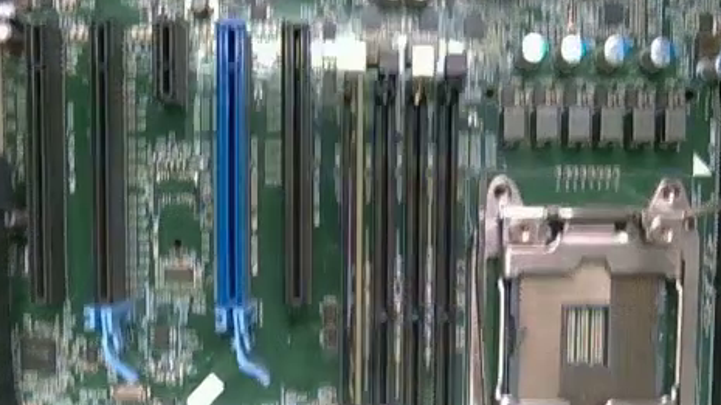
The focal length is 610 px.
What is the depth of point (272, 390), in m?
0.205
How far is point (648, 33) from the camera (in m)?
0.200
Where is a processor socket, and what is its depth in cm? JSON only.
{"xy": [597, 283], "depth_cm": 20.0}
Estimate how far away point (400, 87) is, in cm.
19.4
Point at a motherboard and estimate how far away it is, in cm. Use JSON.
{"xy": [380, 148], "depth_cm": 19.9}
